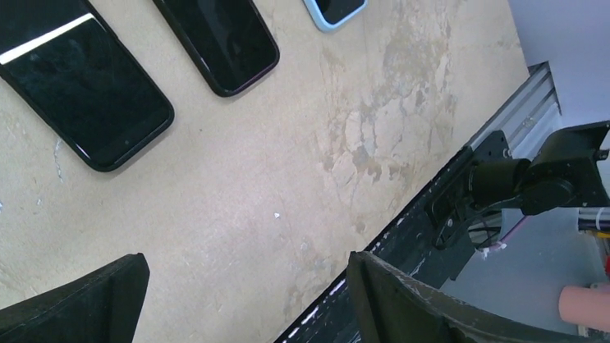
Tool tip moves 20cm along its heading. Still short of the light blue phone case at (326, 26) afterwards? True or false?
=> true
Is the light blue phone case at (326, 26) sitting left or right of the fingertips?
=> right
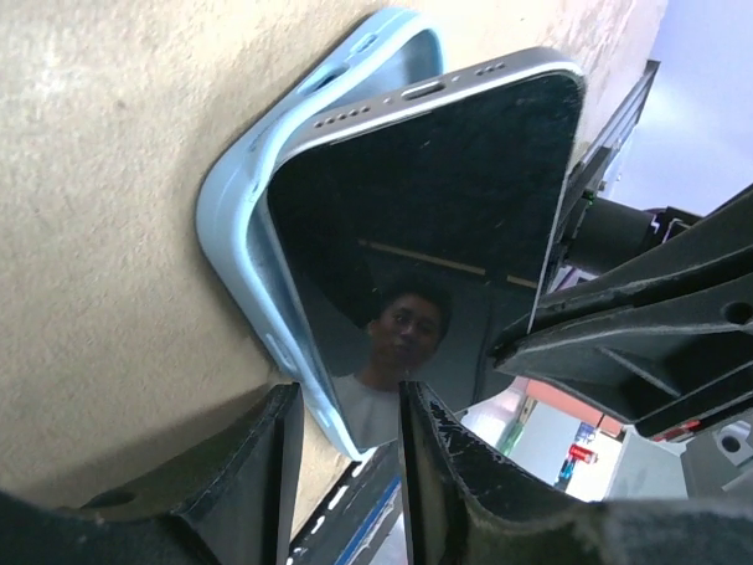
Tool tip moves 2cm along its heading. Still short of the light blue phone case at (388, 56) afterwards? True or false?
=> true
